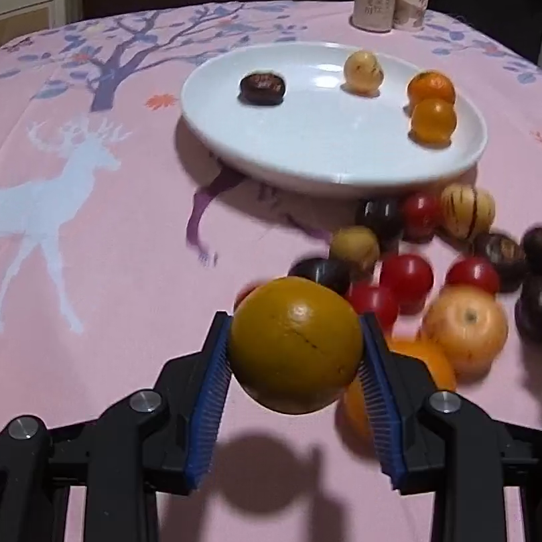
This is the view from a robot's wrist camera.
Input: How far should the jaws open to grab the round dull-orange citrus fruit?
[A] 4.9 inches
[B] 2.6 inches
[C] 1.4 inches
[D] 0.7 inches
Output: [C] 1.4 inches
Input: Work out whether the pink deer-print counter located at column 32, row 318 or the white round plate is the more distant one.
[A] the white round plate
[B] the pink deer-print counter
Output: [A] the white round plate
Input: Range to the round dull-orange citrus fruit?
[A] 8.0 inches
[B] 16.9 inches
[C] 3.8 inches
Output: [C] 3.8 inches
